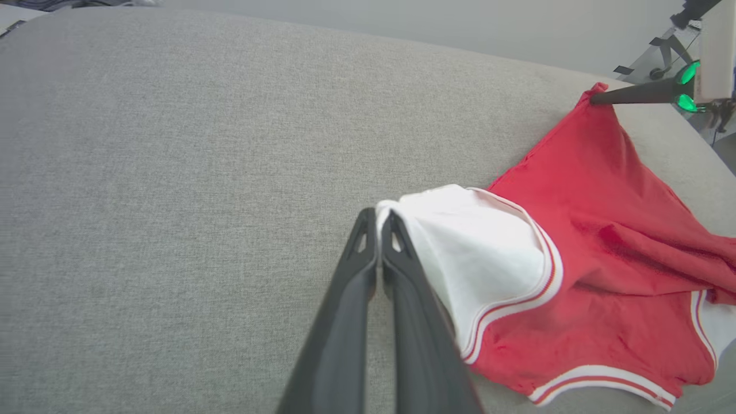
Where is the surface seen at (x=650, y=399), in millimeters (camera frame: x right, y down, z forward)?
(233, 166, 212)

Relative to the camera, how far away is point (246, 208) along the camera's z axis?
0.21 m

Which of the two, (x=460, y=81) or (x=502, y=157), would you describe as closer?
(x=502, y=157)

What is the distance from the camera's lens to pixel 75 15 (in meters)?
0.30

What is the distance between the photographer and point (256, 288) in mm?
186

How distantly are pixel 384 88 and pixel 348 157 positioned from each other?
0.11m

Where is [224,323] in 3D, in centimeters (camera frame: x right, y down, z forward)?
(-9.0, 7.9, 17.4)

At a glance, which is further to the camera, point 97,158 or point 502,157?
point 502,157

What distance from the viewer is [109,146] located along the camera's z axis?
0.696ft

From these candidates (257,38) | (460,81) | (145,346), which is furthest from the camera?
(460,81)

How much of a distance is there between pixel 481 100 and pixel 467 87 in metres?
0.03

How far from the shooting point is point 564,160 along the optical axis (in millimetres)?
306

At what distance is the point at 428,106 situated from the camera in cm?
30.9

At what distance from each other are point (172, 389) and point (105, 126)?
0.682 ft

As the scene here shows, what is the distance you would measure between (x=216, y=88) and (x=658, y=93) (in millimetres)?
421

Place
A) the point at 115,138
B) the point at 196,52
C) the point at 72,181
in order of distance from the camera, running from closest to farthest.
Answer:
1. the point at 72,181
2. the point at 115,138
3. the point at 196,52

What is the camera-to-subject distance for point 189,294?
0.18 meters

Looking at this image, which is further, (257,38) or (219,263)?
(257,38)

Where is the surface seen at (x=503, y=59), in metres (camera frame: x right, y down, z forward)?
(0.216, -0.220, 0.438)

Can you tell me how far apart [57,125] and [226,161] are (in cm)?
14.3

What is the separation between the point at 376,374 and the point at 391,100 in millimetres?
252

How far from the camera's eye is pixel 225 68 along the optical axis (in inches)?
10.97

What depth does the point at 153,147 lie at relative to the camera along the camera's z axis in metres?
0.22
